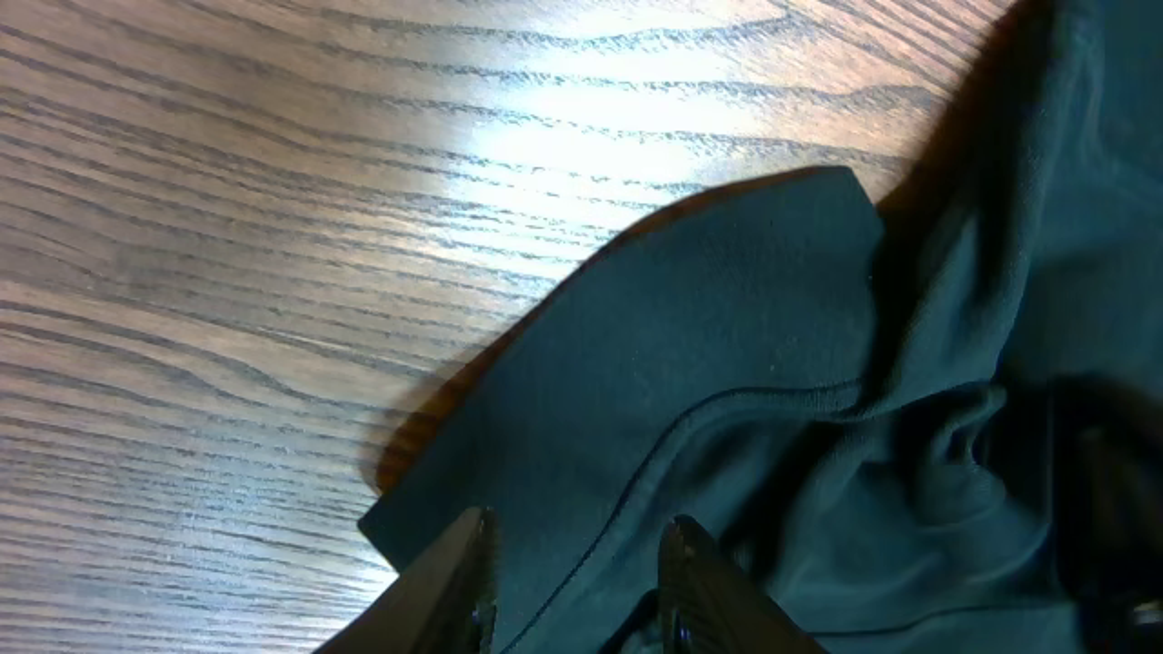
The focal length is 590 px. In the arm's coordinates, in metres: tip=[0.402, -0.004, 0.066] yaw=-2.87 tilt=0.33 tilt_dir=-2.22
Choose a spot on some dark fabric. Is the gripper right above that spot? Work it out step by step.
Dark fabric: pixel (782, 371)
Spot straight below the gripper: (513, 391)
Error right in the image: about 0.076 m
Error up in the image: about 0.003 m
Image right, in the arm's axes = (cos(yaw), sin(yaw)) = (cos(-2.87), sin(-2.87)) = (-0.963, -0.268)
Image up, in the arm's axes = (-sin(yaw), cos(yaw)) = (0.268, -0.963)
Move = error right * image right + error up * image up = 0.076 * (-0.963, -0.268) + 0.003 * (0.268, -0.963) = (-0.072, -0.023) m
Goal = tip + move = (0.402, -0.004) + (-0.072, -0.023) = (0.330, -0.027) m
Length of the move = sqrt((-0.072)^2 + (-0.023)^2) = 0.076 m
Lined up (within 0.02 m)? 0.076 >= 0.02, so no
